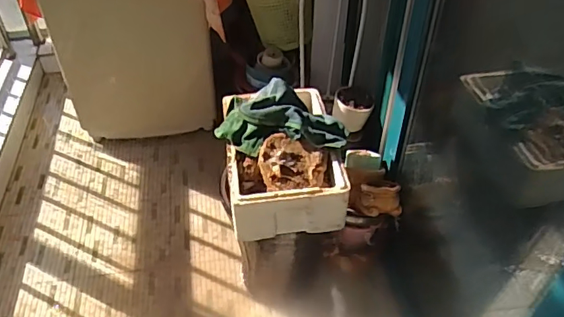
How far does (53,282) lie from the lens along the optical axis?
60.31 inches

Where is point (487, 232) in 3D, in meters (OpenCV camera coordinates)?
(0.566, 0.204, 1.372)

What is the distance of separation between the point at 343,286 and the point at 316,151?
548mm

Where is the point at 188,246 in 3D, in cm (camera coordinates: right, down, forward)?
(-31.1, 29.5, 165.4)

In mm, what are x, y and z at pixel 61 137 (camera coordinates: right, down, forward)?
(-919, -88, 2057)

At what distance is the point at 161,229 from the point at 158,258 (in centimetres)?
12.6

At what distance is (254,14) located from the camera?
1679 millimetres

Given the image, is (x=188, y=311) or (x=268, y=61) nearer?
(x=188, y=311)

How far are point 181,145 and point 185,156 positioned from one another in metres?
0.056

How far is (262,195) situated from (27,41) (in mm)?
1932

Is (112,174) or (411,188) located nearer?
(411,188)

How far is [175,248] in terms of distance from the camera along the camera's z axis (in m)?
1.646

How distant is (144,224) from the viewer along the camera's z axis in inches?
65.67

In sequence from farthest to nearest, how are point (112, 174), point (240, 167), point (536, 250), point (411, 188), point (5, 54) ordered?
1. point (5, 54)
2. point (112, 174)
3. point (536, 250)
4. point (411, 188)
5. point (240, 167)

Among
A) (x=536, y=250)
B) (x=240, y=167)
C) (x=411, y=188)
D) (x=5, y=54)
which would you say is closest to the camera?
(x=240, y=167)

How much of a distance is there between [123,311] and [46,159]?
81.3 centimetres

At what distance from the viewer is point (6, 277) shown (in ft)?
5.066

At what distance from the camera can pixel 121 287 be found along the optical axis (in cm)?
151.8

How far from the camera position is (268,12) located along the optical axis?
5.430 feet

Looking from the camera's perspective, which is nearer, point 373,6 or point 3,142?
point 373,6

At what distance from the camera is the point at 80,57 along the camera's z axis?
1.786 meters

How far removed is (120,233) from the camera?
5.315ft

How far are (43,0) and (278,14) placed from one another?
769 millimetres
